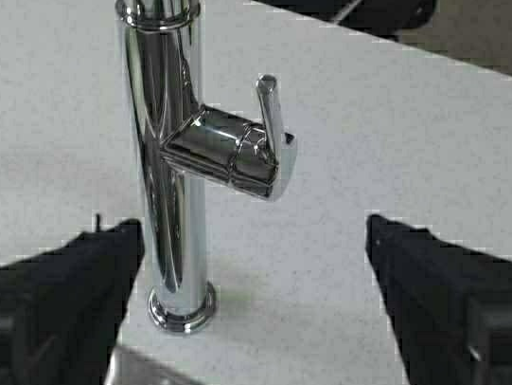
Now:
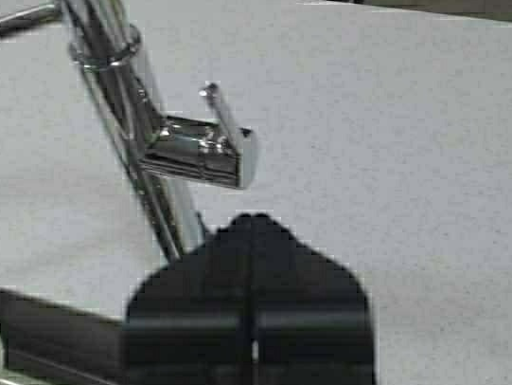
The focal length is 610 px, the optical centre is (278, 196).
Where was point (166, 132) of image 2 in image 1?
[198, 122]
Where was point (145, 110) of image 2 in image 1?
[181, 94]
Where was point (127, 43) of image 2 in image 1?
[182, 8]
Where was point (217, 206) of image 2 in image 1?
[222, 222]
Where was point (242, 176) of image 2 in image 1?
[274, 187]
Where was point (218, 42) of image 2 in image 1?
[248, 55]
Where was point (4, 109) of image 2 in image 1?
[12, 82]
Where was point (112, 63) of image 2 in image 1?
[161, 26]
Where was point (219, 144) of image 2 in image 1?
[256, 146]
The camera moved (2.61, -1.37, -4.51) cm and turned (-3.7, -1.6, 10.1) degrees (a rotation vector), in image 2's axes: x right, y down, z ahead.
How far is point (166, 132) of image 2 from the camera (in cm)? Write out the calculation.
Match in image 1: (198, 122)
Lens distortion: small
Without the rotation = (198, 122) rotated by (3.7, 1.6, -10.1) degrees = (199, 96)
Disparity in y = 96 − 132 = -36 px
Pixels from centre = 96 − 196 = -100 px
Depth = (focal length × move down − pixels from centre × move ahead) / disparity = (610 × (-1.37) − (-100) × (-4.51)) / (-36) = (-835.7 − 451) / (-36) = -1286.7 / (-36) = 35.7 cm
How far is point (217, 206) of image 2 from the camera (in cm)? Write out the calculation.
Match in image 1: (222, 222)
Lens distortion: small
Without the rotation = (222, 222) rotated by (3.7, 1.6, -10.1) degrees = (241, 191)
Disparity in x = 241 − 217 = 24 px
Pixels from centre = 241 − 278 = -37 px
Depth = (focal length × move right − pixels from centre × move ahead) / disparity = (610 × 2.61 − (-37) × (-4.51)) / 24 = (1592.1 − 166.87) / 24 = 1425.23 / 24 = 59.4 cm
